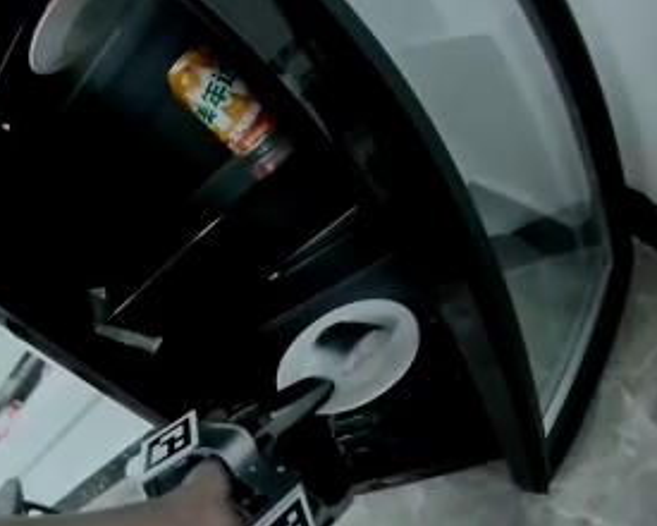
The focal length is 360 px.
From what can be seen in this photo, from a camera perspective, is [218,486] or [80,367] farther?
[80,367]

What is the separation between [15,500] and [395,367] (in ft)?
1.967

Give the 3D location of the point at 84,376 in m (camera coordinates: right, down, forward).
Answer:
(-0.259, 0.114, 0.318)

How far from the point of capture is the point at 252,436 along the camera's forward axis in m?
0.260

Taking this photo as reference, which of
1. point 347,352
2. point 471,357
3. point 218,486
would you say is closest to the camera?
point 218,486

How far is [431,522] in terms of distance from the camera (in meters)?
0.433

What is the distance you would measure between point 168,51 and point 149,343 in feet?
1.172

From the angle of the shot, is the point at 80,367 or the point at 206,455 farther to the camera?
the point at 80,367

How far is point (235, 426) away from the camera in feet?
0.820

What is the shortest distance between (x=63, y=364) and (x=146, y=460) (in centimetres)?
16.2

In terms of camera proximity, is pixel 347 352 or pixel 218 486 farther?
pixel 347 352

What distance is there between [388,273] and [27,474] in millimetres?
1231

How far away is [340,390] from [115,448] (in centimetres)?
85.5

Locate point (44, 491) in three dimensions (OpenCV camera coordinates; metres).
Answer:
(-0.926, 0.750, 0.793)

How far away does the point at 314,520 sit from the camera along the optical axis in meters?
0.231

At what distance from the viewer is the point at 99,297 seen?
1.184 feet

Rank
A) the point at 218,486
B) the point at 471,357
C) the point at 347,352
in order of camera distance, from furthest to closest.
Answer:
the point at 347,352 → the point at 471,357 → the point at 218,486

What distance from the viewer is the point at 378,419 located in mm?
539

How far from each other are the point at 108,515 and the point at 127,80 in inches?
19.03

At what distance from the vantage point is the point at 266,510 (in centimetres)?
18.9

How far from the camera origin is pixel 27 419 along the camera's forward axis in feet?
2.551

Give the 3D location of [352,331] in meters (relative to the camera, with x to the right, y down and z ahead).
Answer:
(0.026, 0.069, 0.390)

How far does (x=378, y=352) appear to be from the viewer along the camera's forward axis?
0.360m
